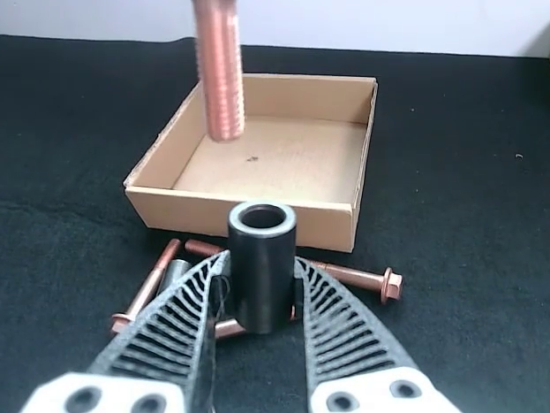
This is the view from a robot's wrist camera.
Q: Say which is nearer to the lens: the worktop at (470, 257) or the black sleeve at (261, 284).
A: the black sleeve
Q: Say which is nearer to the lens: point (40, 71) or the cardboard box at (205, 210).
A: the cardboard box at (205, 210)
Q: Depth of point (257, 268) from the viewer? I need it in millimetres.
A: 114 millimetres
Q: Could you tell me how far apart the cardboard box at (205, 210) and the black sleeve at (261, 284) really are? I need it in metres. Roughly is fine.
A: 0.16 metres
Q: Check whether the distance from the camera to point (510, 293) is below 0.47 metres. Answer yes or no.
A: yes
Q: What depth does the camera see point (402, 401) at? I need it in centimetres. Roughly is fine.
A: 7 centimetres
